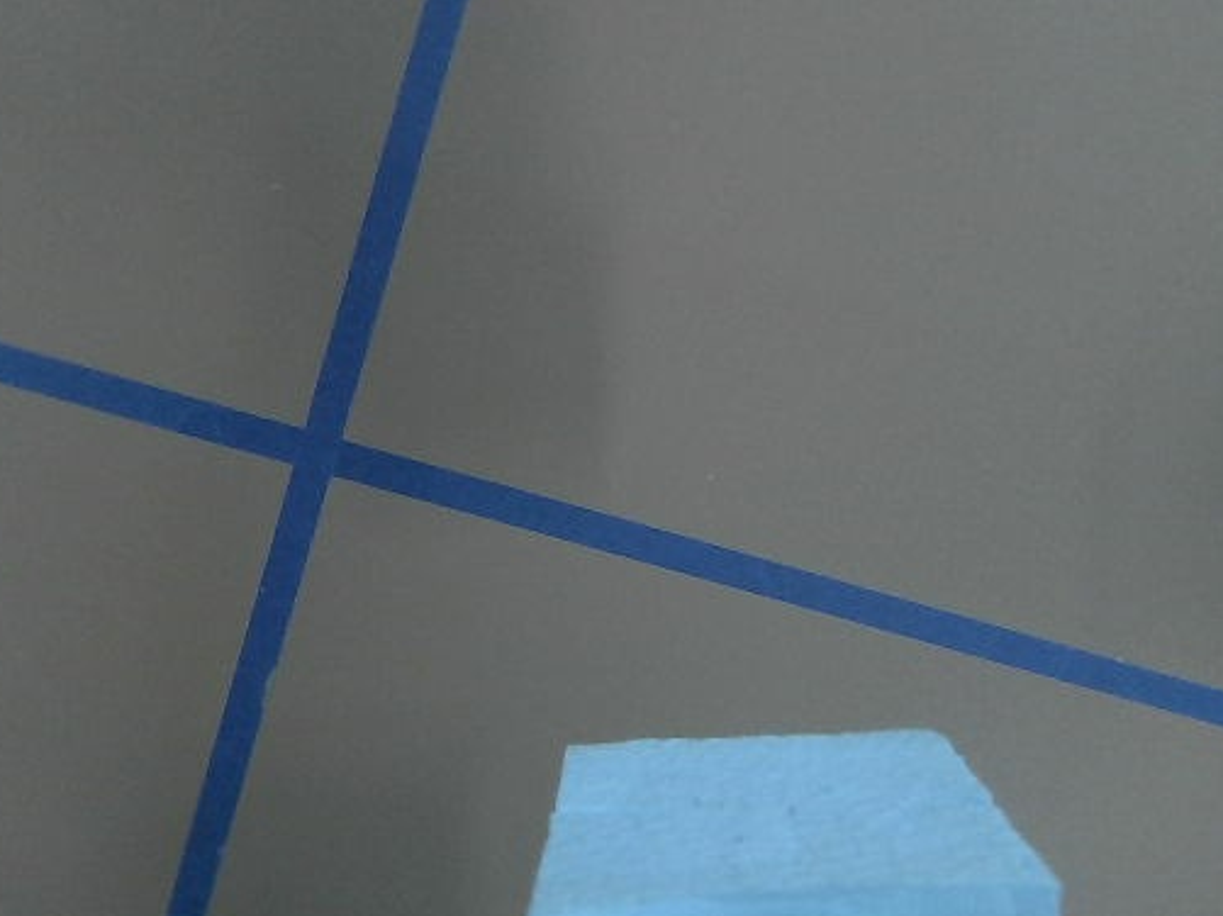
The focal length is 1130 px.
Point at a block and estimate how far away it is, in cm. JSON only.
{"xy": [805, 883], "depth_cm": 9.8}
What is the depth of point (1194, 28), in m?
0.309
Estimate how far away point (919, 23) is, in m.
0.302
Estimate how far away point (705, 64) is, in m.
0.298
